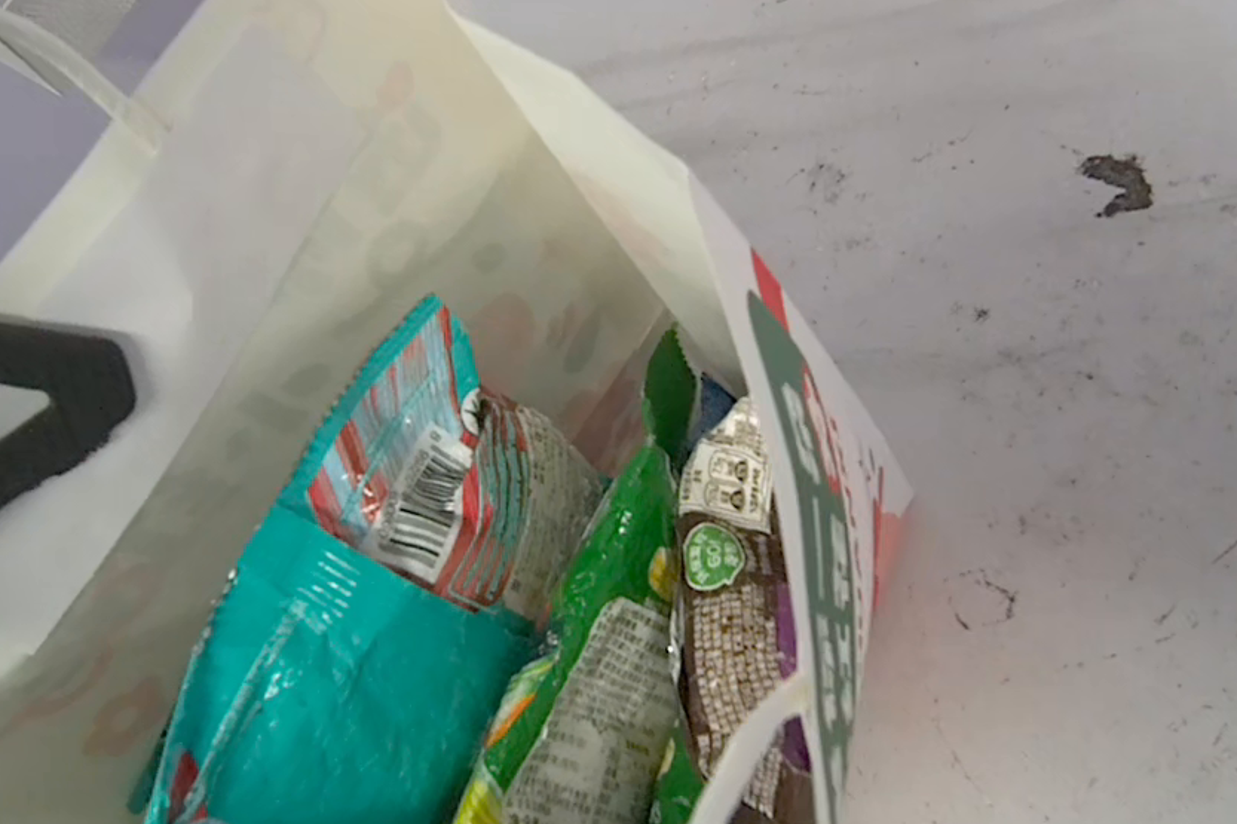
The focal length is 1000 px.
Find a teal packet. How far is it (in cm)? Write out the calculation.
Pixel: (339, 707)
Edge pixels: (227, 588), (482, 718)
Size in pixels = sqrt((482 - 227)^2 + (718 - 588)^2) = 286 px
True size ≈ 6.3 cm
Depth = focal length * true size / size in pixels = 1000 * 6.3 / 286 = 22.0 cm
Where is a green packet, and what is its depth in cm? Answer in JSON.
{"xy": [596, 677], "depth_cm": 22.8}
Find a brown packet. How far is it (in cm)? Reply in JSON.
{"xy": [732, 616], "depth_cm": 22.4}
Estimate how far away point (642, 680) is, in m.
0.233
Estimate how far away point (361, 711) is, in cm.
21.9
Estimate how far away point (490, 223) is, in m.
0.256
